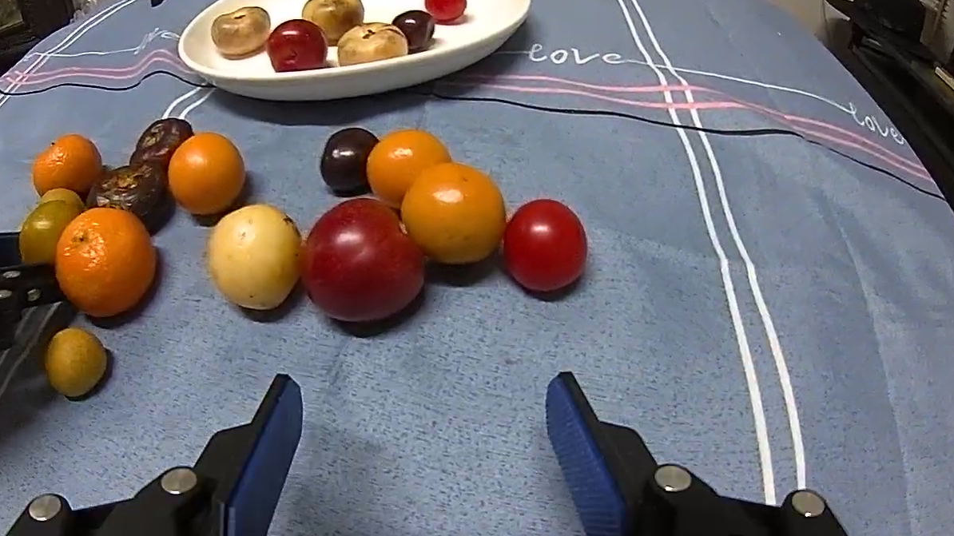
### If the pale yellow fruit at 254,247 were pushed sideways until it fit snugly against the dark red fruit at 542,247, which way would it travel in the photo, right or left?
right

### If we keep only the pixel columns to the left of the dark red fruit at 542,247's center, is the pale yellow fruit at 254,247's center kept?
yes

